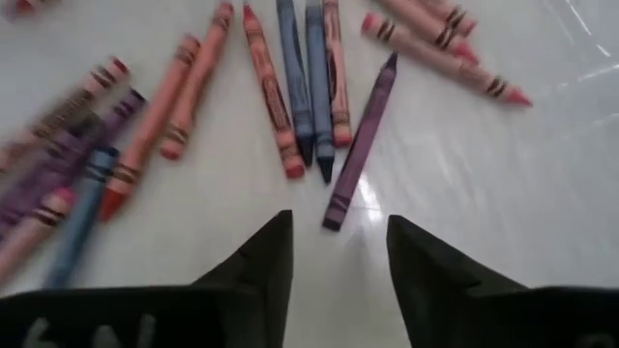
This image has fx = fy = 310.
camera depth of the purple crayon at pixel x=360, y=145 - 5.9 inches
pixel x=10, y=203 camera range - 5.0 inches
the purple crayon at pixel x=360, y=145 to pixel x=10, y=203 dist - 5.9 inches
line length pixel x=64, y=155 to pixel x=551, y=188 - 9.2 inches
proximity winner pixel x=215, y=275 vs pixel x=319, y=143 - pixel x=215, y=275
